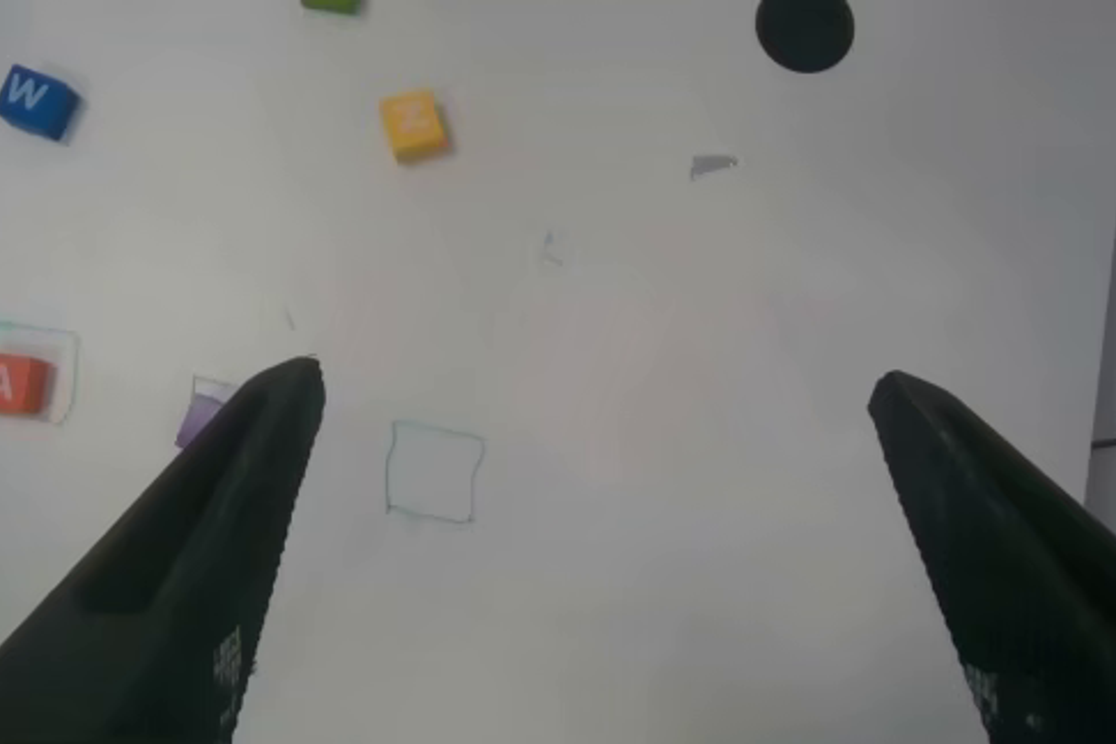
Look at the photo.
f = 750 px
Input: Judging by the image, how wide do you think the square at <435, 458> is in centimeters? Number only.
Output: 4.8
